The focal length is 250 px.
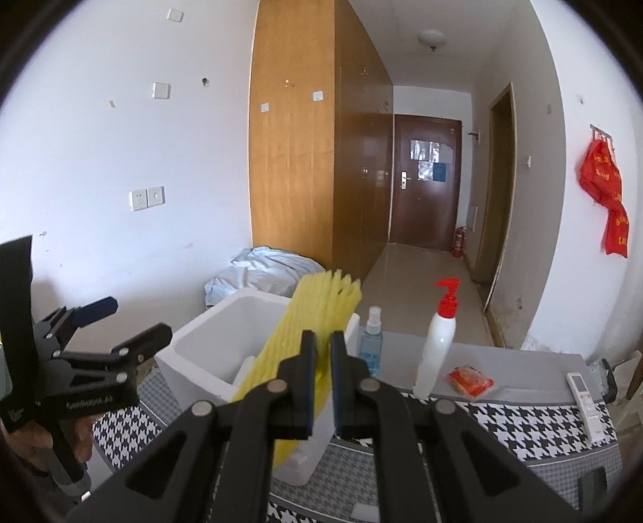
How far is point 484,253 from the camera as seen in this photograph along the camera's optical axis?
230.9 centimetres

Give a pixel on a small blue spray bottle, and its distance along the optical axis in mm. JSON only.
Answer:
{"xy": [372, 346], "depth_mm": 381}

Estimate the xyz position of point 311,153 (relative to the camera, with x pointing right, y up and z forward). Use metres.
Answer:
(-0.059, 0.687, 1.288)

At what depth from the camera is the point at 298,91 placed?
3.807 feet

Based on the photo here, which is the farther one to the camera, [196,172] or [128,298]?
[196,172]

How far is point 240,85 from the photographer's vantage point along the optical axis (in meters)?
1.162

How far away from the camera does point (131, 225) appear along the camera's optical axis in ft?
2.701

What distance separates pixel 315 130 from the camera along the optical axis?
4.023ft

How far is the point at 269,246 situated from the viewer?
164.0 centimetres

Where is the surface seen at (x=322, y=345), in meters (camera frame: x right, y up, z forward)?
(0.000, -0.036, 0.121)

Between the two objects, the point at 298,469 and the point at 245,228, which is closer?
the point at 298,469

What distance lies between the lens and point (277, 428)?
6.1 cm

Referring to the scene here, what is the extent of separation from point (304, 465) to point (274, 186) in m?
1.492

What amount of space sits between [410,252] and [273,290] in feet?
8.909

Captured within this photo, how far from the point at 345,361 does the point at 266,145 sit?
1.571 metres

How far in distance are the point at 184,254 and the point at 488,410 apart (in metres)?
1.355

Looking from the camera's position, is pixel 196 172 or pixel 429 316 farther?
pixel 429 316

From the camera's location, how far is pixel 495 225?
2.139 m

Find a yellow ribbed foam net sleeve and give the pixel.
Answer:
[318,322]
